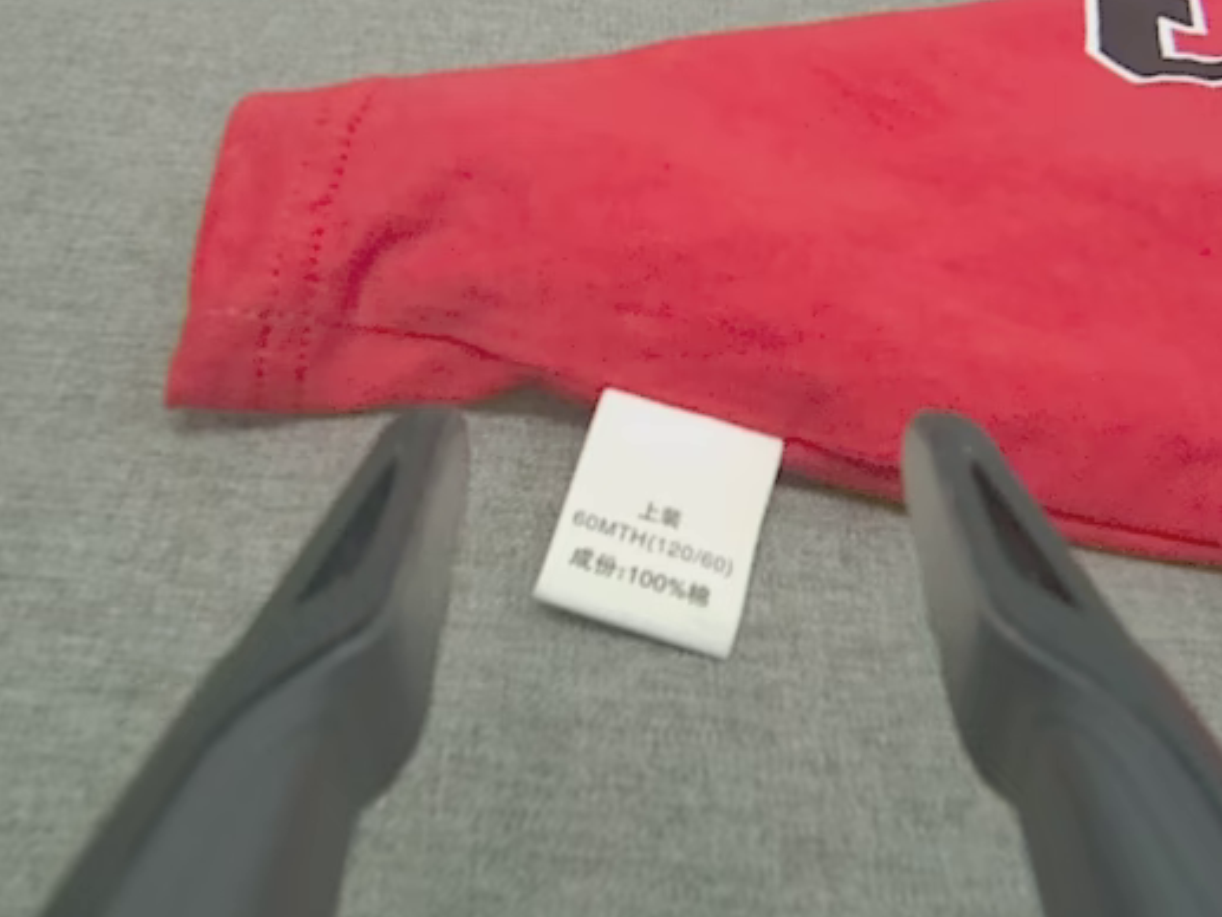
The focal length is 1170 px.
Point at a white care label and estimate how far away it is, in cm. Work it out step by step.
Pixel: (679, 473)
Endpoints: (629, 630), (698, 414)
Size in the image = sqrt((698 - 629)^2 + (630 - 414)^2) = 227 px
Physical size: about 3.1 cm
Distance from the camera = focal length * physical size / size in the image = 1170 * 3.1 / 227 = 16.0 cm
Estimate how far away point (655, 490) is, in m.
0.157
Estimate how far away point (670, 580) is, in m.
0.151
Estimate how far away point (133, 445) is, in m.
0.160
